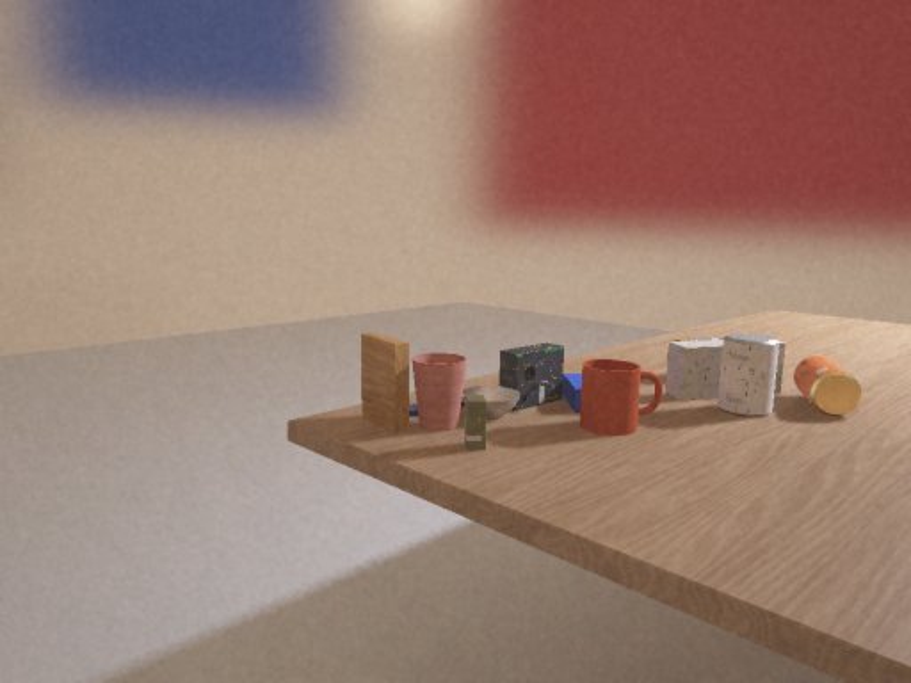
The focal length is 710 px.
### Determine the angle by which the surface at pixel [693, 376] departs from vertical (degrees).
0

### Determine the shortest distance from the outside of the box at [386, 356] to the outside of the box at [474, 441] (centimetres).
8

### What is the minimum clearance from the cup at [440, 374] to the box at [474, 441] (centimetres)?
4

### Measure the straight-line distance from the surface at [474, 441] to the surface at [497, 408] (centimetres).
11

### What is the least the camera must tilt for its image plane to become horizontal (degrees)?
79

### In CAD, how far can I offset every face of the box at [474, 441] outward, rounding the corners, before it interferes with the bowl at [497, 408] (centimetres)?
7

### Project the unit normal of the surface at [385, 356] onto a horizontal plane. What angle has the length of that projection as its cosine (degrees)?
0

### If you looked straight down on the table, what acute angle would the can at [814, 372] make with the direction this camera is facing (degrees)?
14

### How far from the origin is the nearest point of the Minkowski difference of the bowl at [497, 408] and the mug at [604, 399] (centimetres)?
8

